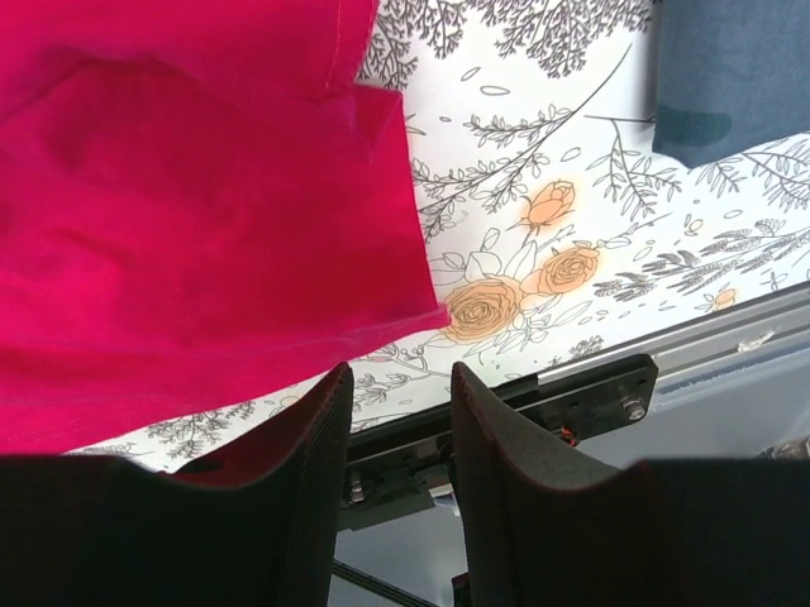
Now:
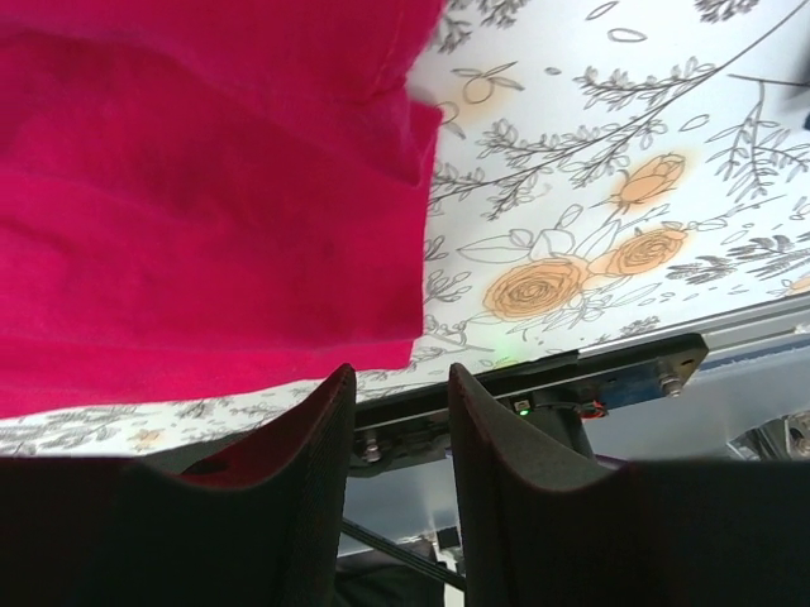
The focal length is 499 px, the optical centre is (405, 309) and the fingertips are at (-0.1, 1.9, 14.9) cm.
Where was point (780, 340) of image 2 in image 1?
[728, 360]
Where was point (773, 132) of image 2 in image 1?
[639, 159]
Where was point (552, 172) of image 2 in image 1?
[465, 200]
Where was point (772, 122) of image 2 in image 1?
[634, 151]
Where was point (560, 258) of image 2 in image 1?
[492, 279]
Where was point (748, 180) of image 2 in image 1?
[634, 200]
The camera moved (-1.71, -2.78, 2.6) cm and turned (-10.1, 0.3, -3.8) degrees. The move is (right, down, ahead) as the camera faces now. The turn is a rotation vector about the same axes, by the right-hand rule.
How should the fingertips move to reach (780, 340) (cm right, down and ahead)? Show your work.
In image 1: (728, 360)
Lens distortion: small
Corrected for the turn = (728, 360) rotated by (10.1, -0.3, 3.8) degrees = (721, 293)
Disparity in x = 721 - 780 = -59 px
Pixels from centre = 721 - 405 = 316 px
Depth = (focal length * move right - pixels from centre * move ahead) / disparity = (499 * (-1.71) - 316 * 2.6) / (-59) = (-853.29 - 821.6) / (-59) = -1674.89 / (-59) = 28.4 cm
Right of the camera ~ 21.6 cm
Down from the camera ~ 1.8 cm
From the fingertips = (right, down, depth) - fingertips = (21.6, 1.8, 28.4) - (-0.1, 1.9, 14.9) = (21.7, -0.1, 13.5) cm
Is that point where the fingertips would close? no
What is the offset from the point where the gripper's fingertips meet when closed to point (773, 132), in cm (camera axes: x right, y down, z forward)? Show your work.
In image 1: (639, 159)
Lens distortion: small
Corrected for the turn = (639, 159) rotated by (10.1, -0.3, 3.8) degrees = (665, 75)
Disparity in x = 665 - 773 = -108 px
Pixels from centre = 665 - 405 = 260 px
Depth = (focal length * move right - pixels from centre * move ahead) / disparity = (499 * (-1.71) - 260 * 2.6) / (-108) = (-853.29 - 676) / (-108) = -1529.29 / (-108) = 14.2 cm
Right of the camera = (x - centre x) * depth / focal length = (773 - 405) * 14.2 / 499 = 10.5 cm
Down from the camera = (y - centre y) * depth / focal length = (132 - 309) * 14.2 / 499 = -5.0 cm
From the fingertips = (right, down, depth) - fingertips = (10.5, -5.0, 14.2) - (-0.1, 1.9, 14.9) = (10.6, -6.9, -0.7) cm
Is that point where the fingertips would close? no
